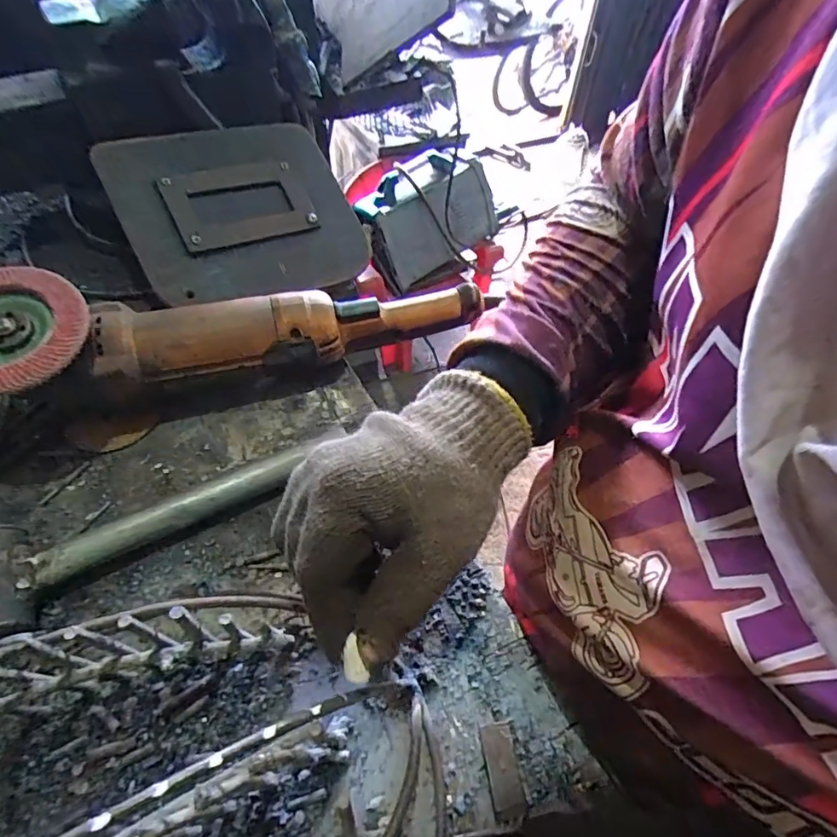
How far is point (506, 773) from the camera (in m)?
0.262
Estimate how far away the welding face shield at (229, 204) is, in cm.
50.1
